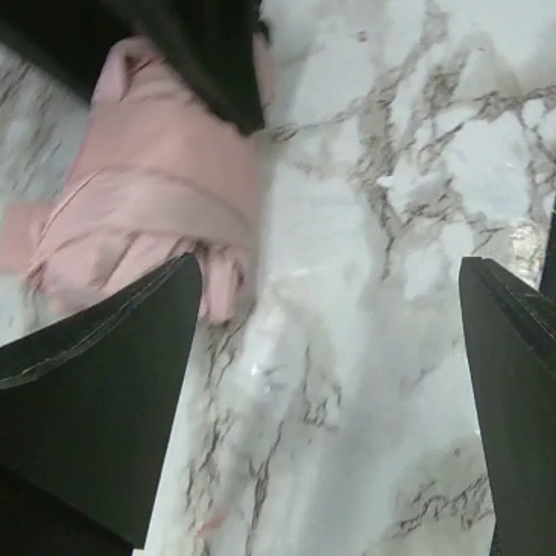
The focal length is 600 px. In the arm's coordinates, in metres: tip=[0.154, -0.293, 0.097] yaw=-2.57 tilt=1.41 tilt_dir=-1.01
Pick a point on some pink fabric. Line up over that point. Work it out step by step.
Pink fabric: pixel (161, 181)
Spot straight below the gripper: (332, 364)
Error right in the picture ≈ -0.057 m
Error up in the picture ≈ 0.045 m
Picture right, in the arm's axes = (cos(yaw), sin(yaw)) = (cos(-2.57), sin(-2.57)) = (-0.841, -0.541)
Picture up, in the arm's axes = (-sin(yaw), cos(yaw)) = (0.541, -0.841)
Move = error right * picture right + error up * picture up = -0.057 * (-0.841, -0.541) + 0.045 * (0.541, -0.841) = (0.072, -0.007) m
Target = tip + move = (0.154, -0.293) + (0.072, -0.007) = (0.226, -0.300) m
Length of the move = sqrt(0.072^2 + (-0.007)^2) = 0.072 m
Lined up to begin with (within 0.02 m)? 0.072 >= 0.02, so no
